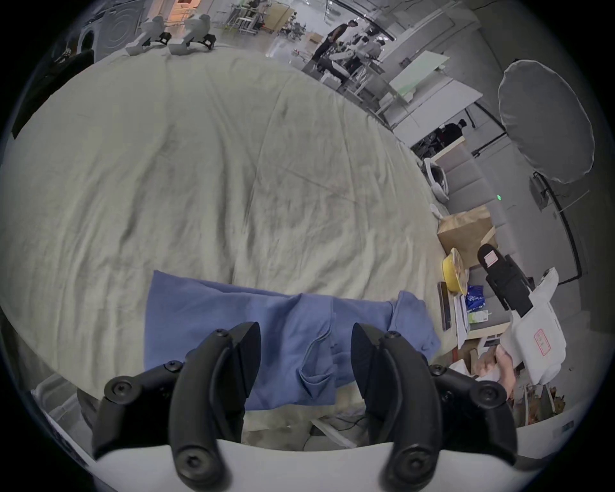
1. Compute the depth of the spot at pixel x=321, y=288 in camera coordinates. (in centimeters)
24.5 cm
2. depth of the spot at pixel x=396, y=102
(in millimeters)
2860 mm
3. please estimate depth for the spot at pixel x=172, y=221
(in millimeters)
169 mm
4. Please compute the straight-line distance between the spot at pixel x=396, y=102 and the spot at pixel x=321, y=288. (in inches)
180.5 in
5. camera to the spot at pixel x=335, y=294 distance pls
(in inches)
10.1 in
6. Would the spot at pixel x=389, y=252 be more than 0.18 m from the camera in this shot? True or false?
true
